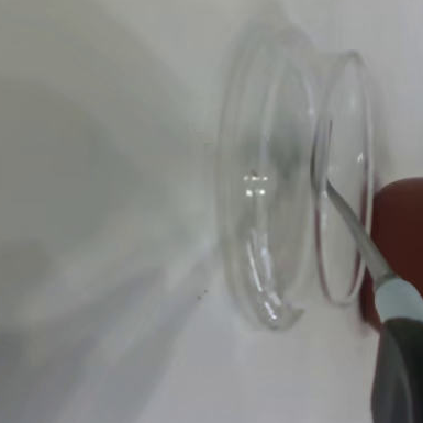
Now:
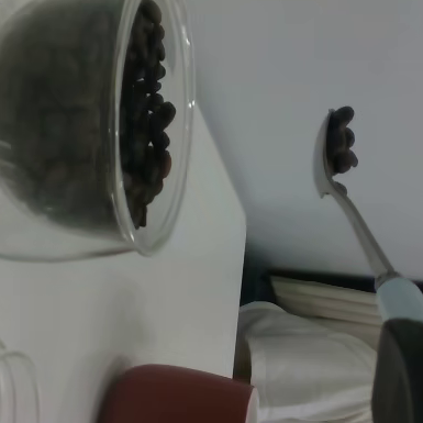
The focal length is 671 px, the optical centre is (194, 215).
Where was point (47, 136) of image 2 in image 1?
out of view
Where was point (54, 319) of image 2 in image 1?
[339, 89]
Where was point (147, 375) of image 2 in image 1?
[416, 183]
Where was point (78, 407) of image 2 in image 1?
[352, 206]
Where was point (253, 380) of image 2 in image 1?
out of view
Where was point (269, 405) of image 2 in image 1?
out of view
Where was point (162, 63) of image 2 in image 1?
out of view
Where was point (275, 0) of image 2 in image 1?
out of view
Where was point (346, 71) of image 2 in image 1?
out of view
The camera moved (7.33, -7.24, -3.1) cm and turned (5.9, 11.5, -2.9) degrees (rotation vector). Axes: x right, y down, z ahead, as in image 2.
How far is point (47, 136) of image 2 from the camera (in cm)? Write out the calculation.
Match in image 1: out of view, so can't triangulate
Depth: about 18.4 cm
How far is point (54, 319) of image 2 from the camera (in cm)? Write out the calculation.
Match in image 1: (339, 89)
Lens distortion: small
With the camera's turn undone = (339, 89) rotated by (-5.9, -11.5, 2.9) degrees = (205, 166)
Parallax in y = 166 - 319 = -153 px
Pixels from centre = 166 - 215 = -49 px
Depth = (focal length * move down - pixels from centre * move ahead) / parallax = (671 * (-7.24) - (-49) * (-3.1)) / (-153) = (-4858.04 - 151.9) / (-153) = -5009.94 / (-153) = 32.7 cm
